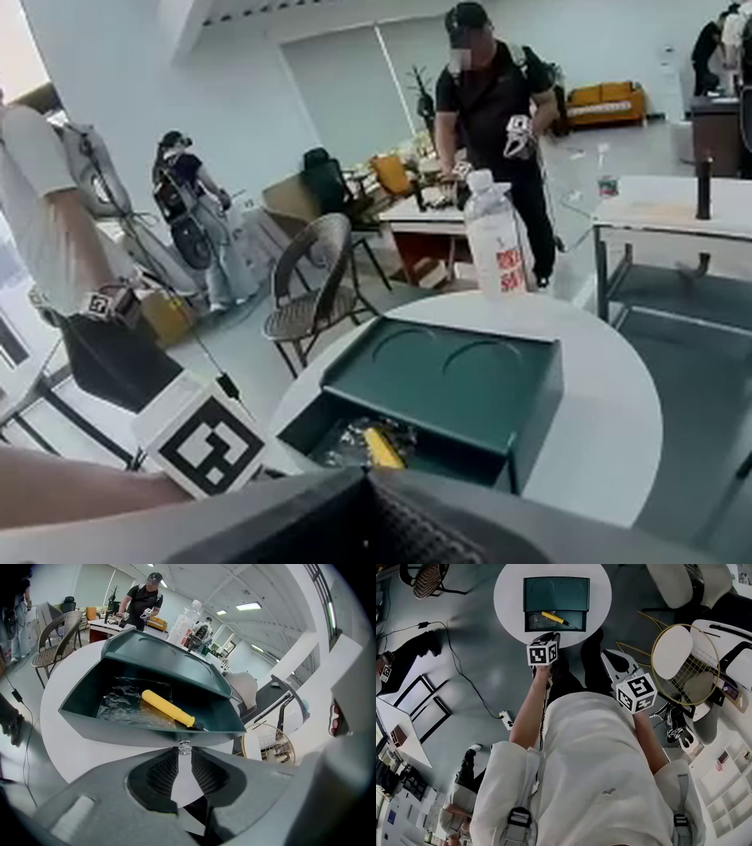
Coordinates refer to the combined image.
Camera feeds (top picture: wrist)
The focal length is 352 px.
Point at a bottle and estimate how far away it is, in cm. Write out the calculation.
Location: (504, 244)
Endpoints: (480, 169), (504, 293)
Size in pixels = √((504 − 480)² + (293 − 169)²) = 126 px
Actual size ≈ 16.3 cm
Depth = focal length × actual size / size in pixels = 352 × 16.3 / 126 = 45.5 cm
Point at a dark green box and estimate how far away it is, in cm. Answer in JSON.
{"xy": [453, 394], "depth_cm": 34.2}
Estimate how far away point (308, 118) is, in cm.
393.9
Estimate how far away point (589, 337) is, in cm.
41.8
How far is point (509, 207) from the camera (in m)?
0.420
